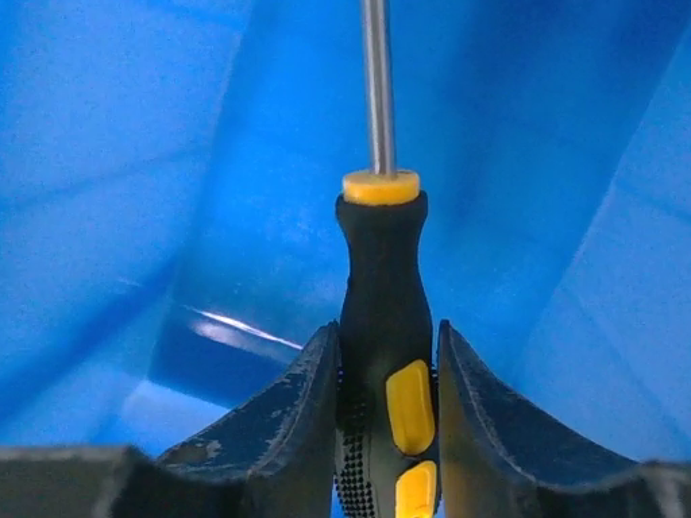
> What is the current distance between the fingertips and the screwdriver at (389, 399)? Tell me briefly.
The distance separating the screwdriver at (389, 399) from the fingertips is 0.024 m.
